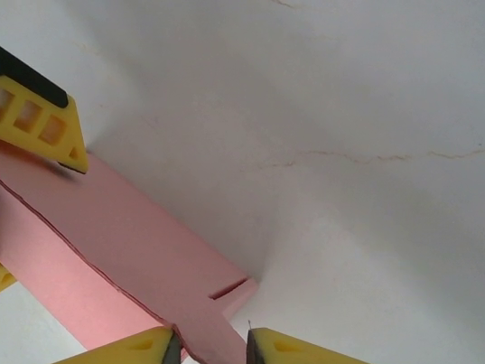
Prompt: how far is the pink card at column 103, row 256 in front of gripper along the direction its pointing
[centimeters]
Response: 3.3

Prompt: Up or down, and how much, to bring the fingers in line with the pink card at column 103, row 256 in the wrist camera picture (centimeters)?
Response: up: 0.6

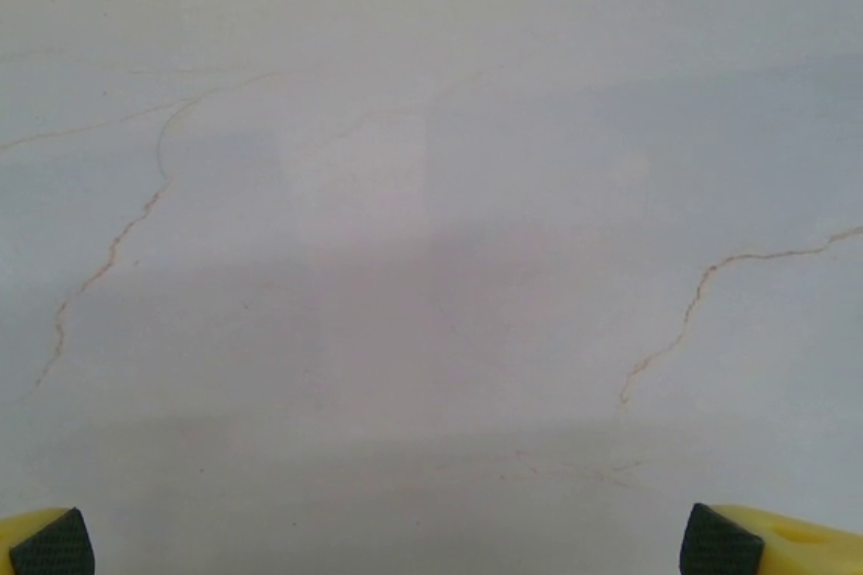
Prompt: how far is the thin crack at column 715, row 269 in front of gripper along the direction its pointing
[centimeters]
Response: 11.7

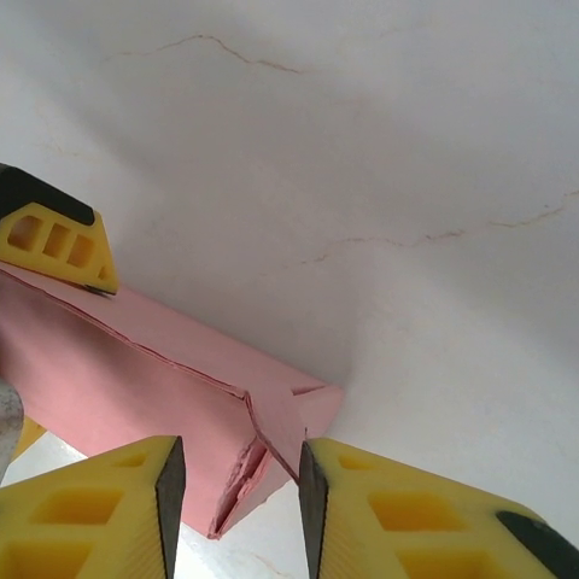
Prompt: how far is the pink card at column 115, row 370 in front of gripper along the direction its pointing
[centimeters]
Response: 4.4

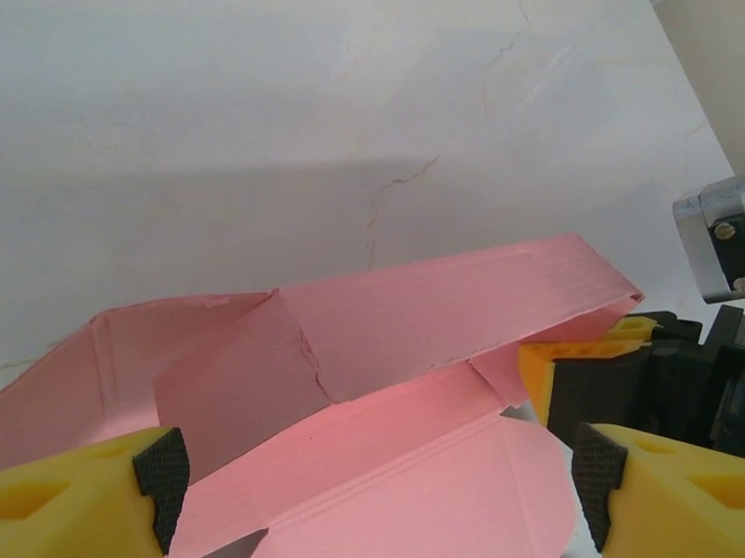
Prompt: how far is the thin crack at column 397, row 180 in front of gripper along the direction its pointing
[centimeters]
Response: 23.7

